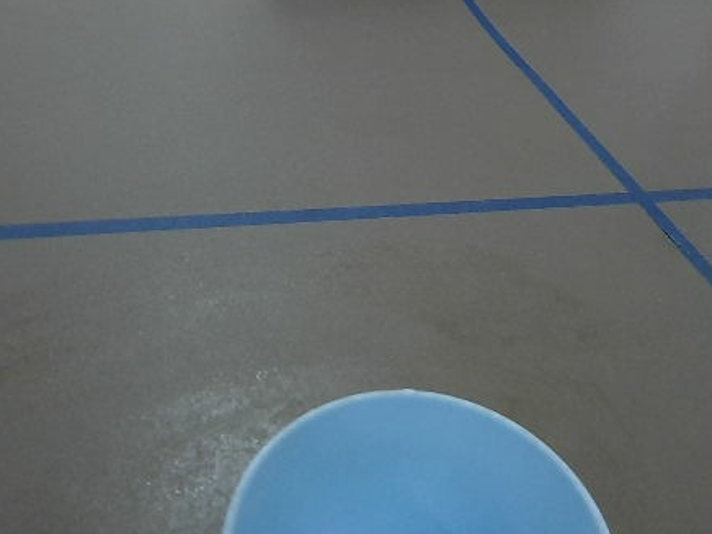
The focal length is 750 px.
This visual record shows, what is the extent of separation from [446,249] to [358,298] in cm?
5.9

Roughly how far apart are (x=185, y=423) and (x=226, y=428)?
0.014 metres

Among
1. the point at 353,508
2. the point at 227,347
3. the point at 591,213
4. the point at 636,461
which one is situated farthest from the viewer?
the point at 591,213

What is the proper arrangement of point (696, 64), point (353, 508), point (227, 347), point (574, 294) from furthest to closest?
point (696, 64) > point (574, 294) > point (227, 347) > point (353, 508)

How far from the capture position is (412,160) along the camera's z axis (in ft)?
1.381

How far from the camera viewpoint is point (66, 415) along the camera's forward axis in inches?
10.41

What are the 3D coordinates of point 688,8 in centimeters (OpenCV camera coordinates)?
(30.4, -23.7, 68.0)

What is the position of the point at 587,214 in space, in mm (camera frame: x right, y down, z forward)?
(124, -28, 399)

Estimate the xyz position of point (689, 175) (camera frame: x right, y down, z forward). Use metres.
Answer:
(0.200, -0.055, 0.444)

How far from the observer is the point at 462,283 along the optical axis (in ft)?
1.125

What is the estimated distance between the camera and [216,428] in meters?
0.266

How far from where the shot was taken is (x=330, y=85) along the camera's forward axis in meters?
0.483

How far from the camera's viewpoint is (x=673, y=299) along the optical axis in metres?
0.350

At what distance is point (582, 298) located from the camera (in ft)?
1.128

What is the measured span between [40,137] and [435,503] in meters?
0.307

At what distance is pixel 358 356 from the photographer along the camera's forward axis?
301 mm

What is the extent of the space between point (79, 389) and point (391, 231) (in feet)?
0.532

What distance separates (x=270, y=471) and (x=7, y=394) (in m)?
0.149

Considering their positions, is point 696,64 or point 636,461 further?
point 696,64

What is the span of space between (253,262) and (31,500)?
0.450 feet

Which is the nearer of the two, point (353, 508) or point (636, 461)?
point (353, 508)

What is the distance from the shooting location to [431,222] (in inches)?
14.83

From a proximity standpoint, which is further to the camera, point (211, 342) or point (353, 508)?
point (211, 342)
